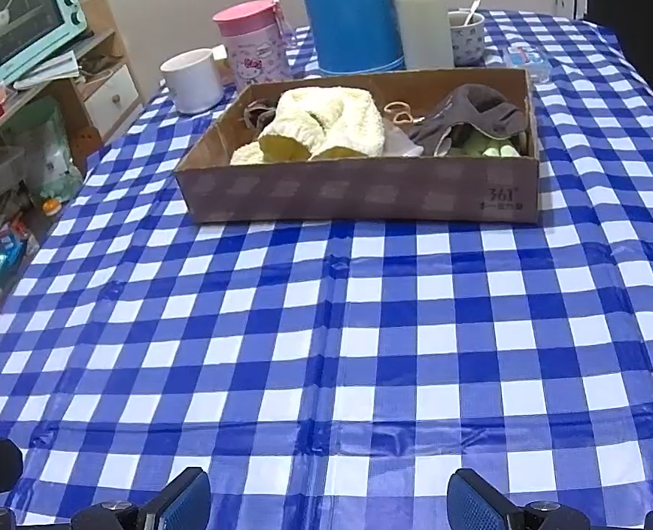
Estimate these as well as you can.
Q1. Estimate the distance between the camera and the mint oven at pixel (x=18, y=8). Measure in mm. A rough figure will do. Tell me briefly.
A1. 1201 mm from the camera.

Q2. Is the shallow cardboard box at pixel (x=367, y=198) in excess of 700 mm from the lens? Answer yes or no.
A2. No.

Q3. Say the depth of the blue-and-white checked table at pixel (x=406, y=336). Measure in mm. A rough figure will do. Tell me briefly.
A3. Its depth is about 397 mm.

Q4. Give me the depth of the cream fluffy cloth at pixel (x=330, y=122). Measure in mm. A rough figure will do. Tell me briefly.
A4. Approximately 550 mm.

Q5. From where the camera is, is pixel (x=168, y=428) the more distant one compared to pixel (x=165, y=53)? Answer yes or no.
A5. No.

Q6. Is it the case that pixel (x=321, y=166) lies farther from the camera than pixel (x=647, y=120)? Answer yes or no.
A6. No.

